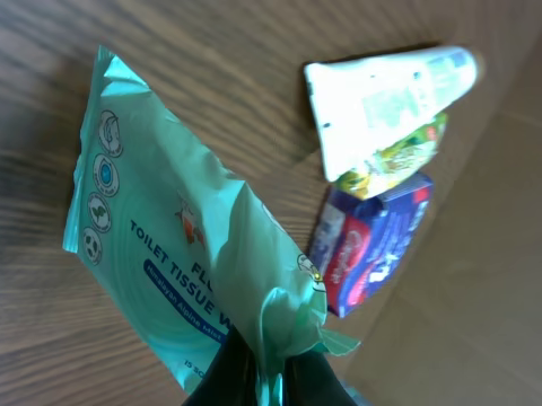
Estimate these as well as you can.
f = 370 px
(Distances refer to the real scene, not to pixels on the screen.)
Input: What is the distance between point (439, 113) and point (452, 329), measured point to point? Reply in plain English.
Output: Going straight from point (439, 113) to point (452, 329) covers 48.7 centimeters.
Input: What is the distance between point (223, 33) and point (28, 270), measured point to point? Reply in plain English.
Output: Going straight from point (223, 33) to point (28, 270) covers 14.2 centimeters.
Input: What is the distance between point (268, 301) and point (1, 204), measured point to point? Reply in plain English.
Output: Going straight from point (268, 301) to point (1, 204) covers 12.7 centimeters.
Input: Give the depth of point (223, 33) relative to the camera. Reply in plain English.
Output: The camera depth at point (223, 33) is 18.0 centimeters.
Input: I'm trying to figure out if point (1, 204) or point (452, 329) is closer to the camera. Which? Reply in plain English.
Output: Of the two, point (1, 204) and point (452, 329), the one nearest the camera is point (1, 204).
